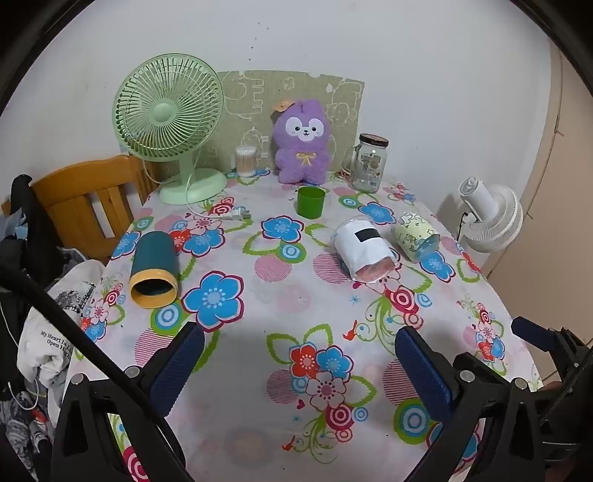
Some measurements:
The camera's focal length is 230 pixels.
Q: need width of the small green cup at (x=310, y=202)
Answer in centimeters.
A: 5.0 cm.
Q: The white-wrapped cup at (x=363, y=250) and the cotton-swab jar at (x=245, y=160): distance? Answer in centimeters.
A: 40.2 cm.
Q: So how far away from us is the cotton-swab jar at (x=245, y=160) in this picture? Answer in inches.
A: 20.7 in.
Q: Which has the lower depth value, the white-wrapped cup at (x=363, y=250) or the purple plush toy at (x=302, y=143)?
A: The white-wrapped cup.
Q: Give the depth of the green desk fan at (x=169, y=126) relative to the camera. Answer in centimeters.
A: 29.7 cm.
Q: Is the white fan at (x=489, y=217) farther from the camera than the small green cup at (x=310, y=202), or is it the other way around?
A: The white fan.
